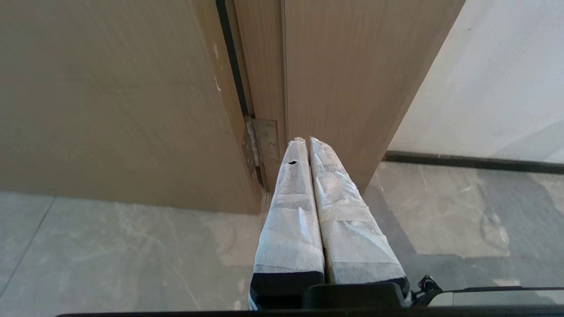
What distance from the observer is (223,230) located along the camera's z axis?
75.5 centimetres

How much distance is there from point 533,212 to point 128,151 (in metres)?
0.996

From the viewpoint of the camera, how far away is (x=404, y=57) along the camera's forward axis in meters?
0.353

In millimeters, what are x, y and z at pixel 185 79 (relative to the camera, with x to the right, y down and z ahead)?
(-117, -101, 347)

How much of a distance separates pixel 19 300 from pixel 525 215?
130.4cm

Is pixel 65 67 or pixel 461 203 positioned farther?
pixel 461 203

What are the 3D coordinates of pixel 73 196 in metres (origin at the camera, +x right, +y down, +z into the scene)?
(-0.572, 0.090, 0.786)

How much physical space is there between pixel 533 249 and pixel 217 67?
2.852 feet

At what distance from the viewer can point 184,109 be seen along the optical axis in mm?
398

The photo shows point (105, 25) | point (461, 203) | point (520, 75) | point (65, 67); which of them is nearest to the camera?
point (105, 25)

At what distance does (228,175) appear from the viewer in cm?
56.6

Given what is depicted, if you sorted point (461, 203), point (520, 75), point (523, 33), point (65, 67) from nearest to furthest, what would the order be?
point (65, 67) → point (523, 33) → point (520, 75) → point (461, 203)

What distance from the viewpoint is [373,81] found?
0.392 metres

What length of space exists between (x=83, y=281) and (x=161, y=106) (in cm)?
57.5

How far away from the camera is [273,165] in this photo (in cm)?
66.0

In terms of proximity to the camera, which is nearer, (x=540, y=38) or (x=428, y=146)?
(x=540, y=38)

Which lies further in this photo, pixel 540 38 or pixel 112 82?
pixel 540 38

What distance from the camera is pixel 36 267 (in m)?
0.730

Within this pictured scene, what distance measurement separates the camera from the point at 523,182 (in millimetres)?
810

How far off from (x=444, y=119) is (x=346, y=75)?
0.424 m

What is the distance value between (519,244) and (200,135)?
823 millimetres

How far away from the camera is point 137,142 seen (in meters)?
0.492

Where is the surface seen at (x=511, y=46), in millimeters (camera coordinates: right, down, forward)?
(403, -205, 503)
